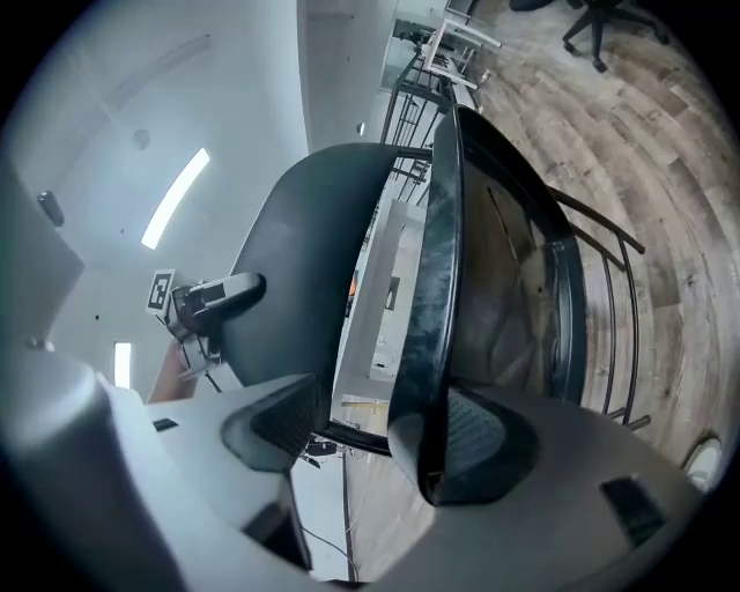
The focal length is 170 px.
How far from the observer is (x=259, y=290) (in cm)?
18.6

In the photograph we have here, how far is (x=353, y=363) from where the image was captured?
1.256 feet

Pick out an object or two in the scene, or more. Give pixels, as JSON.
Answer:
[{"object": "backrest", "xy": [301, 244]}]

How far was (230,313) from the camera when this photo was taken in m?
0.178
